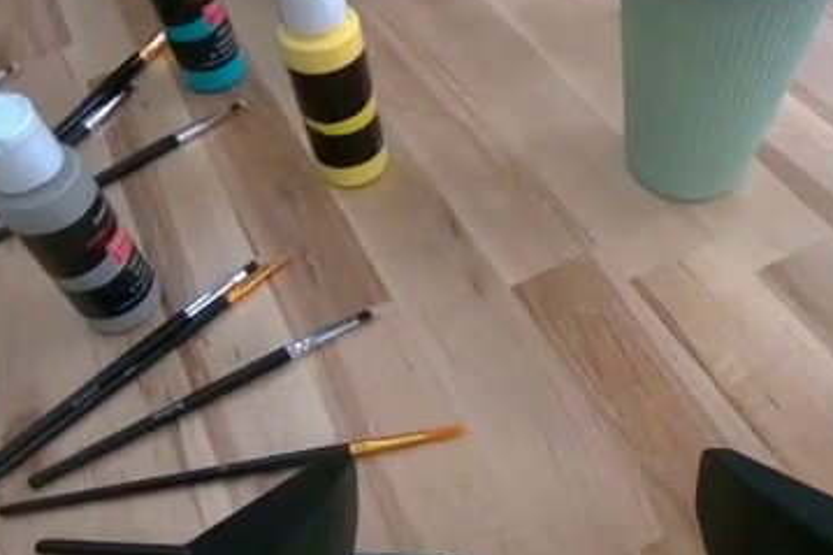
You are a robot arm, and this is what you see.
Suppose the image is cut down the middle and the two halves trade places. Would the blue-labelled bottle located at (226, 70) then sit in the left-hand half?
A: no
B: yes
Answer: A
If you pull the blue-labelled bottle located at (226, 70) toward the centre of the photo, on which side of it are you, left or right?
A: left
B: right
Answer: B
